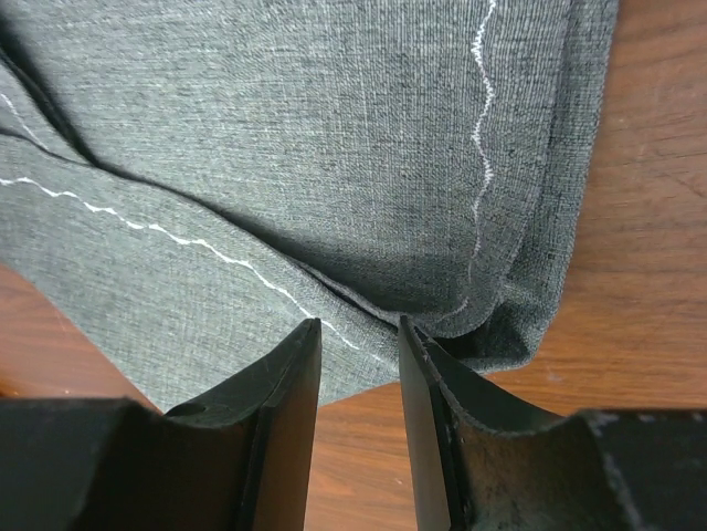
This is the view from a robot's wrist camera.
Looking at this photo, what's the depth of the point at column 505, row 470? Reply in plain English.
In this image, the depth of the point at column 505, row 470 is roughly 5 cm.
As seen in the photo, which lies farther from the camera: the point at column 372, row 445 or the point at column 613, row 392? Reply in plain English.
From the camera's viewpoint, the farther of the point at column 372, row 445 and the point at column 613, row 392 is the point at column 372, row 445.
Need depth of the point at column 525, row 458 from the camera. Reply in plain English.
The point at column 525, row 458 is at a depth of 4 cm.
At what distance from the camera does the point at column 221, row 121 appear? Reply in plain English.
The camera is separated from the point at column 221, row 121 by 15 cm.
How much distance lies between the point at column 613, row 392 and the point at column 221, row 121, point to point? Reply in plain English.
The straight-line distance between the point at column 613, row 392 and the point at column 221, row 121 is 18 cm.
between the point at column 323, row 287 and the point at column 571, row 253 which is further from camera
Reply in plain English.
Of the point at column 323, row 287 and the point at column 571, row 253, the more remote from the camera is the point at column 323, row 287.
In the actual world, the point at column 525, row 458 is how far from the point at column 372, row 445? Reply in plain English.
The vector from the point at column 525, row 458 to the point at column 372, row 445 has a length of 25 cm.
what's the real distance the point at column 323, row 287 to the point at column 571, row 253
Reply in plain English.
The segment joining the point at column 323, row 287 and the point at column 571, row 253 has a length of 9 cm.
